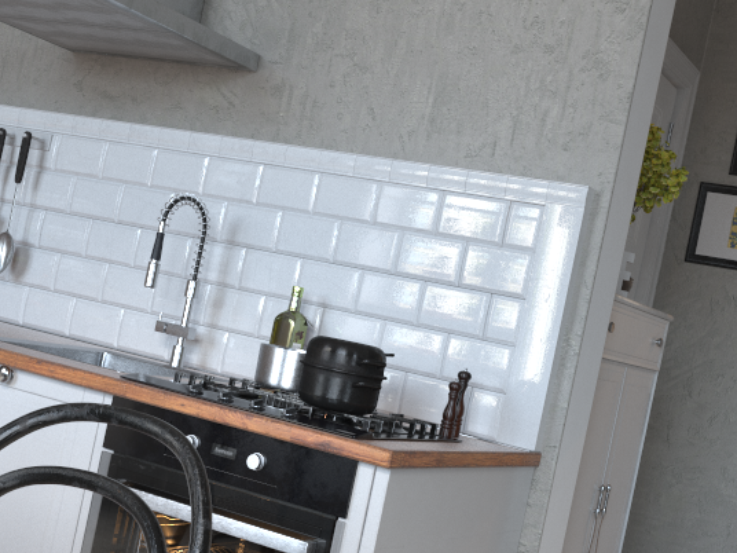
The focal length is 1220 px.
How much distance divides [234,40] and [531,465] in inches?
60.6

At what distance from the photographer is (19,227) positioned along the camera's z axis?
3.86 m

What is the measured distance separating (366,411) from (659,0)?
1307mm

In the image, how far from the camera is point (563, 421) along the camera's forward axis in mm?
2945

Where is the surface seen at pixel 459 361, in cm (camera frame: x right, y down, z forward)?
(23, 21, 305)

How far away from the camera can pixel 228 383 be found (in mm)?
2927

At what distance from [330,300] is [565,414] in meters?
0.72

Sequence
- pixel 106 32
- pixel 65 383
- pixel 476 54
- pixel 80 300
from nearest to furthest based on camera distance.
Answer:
pixel 65 383, pixel 476 54, pixel 106 32, pixel 80 300

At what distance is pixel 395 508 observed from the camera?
2365 millimetres

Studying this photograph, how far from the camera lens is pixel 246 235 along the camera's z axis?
343cm

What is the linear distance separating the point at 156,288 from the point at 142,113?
1.81ft

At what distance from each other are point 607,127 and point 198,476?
183cm

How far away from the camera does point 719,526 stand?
4.63 metres

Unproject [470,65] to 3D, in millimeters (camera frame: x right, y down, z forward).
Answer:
(269, -552, 3204)

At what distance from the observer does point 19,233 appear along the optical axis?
385 centimetres

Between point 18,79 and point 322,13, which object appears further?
point 18,79

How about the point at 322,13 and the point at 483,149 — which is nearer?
the point at 483,149

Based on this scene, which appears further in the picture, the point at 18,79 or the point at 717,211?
the point at 717,211

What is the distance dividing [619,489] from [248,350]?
1172mm

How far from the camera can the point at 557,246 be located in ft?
9.75

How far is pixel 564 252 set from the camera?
2.96 m

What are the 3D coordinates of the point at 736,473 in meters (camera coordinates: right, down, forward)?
(1.43, 0.77, 4.63)

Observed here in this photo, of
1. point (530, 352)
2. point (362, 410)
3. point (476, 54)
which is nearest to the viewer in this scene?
point (362, 410)
